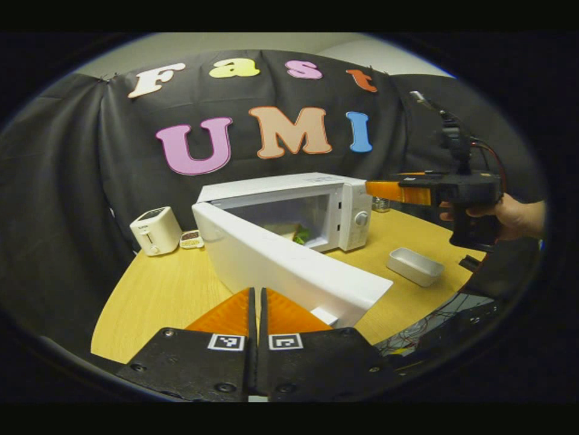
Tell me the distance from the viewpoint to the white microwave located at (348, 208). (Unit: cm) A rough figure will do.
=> About 45 cm.
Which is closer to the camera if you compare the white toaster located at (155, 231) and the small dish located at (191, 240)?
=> The white toaster.
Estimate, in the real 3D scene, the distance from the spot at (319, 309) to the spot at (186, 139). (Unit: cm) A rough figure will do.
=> About 75 cm.
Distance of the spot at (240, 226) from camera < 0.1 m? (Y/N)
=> N.
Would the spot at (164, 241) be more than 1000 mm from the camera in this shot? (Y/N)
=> N.
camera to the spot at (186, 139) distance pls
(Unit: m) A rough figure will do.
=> About 0.60 m.
